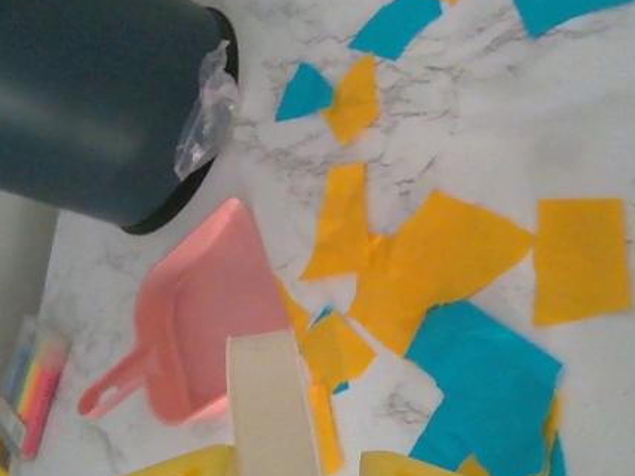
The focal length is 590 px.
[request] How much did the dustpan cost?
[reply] The photo doesn't show what the dustpan cost, so I can't tell.
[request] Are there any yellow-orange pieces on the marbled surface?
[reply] Yes, several yellow-orange pieces are lying on it.
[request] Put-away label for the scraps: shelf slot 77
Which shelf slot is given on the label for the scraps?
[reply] The label gives shelf slot 77.
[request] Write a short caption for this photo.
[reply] Scraps of colored material lie scattered on a marbled surface near a dustpan and a dark container.
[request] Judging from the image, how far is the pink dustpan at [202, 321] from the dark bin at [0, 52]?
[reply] About 9.2 inches, straight-line.
